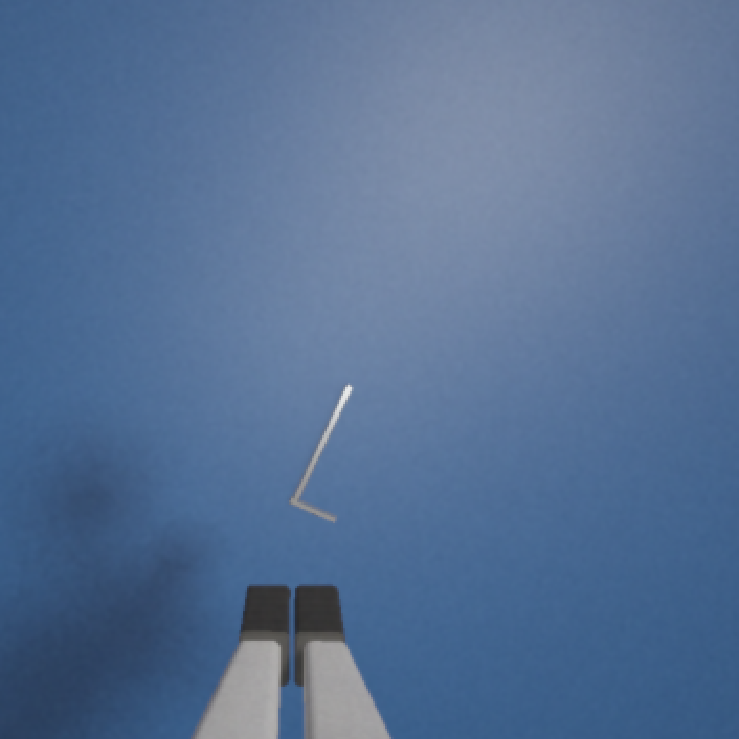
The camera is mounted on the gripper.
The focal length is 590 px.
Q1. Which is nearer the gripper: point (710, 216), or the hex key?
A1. hex key

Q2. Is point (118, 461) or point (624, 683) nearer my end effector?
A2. point (118, 461)

